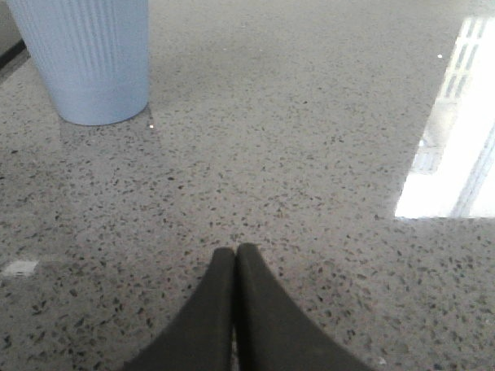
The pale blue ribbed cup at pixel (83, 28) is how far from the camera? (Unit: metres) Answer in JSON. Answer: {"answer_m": 0.198}
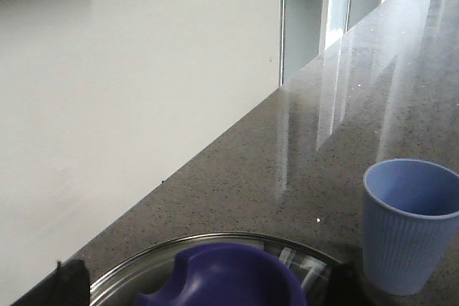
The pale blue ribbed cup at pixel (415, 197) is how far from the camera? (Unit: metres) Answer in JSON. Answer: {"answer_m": 0.366}
